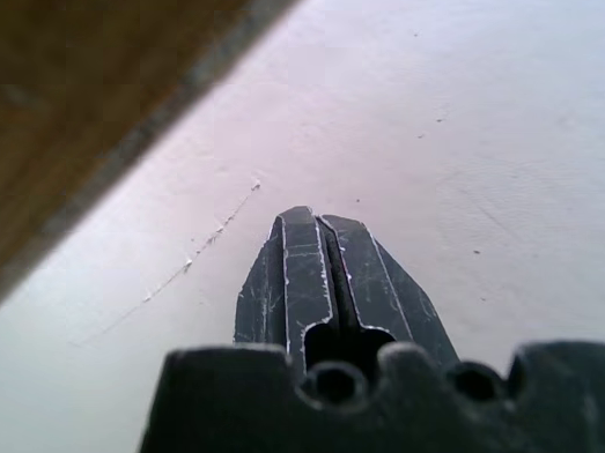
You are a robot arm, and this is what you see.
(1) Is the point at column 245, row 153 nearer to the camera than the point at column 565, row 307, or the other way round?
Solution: Going with the point at column 565, row 307.
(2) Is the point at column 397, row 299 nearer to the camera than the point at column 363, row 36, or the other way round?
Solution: Going with the point at column 397, row 299.
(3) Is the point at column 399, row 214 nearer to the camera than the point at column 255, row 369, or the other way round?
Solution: Going with the point at column 255, row 369.
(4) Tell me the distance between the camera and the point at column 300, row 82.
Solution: Roughly 0.131 metres.
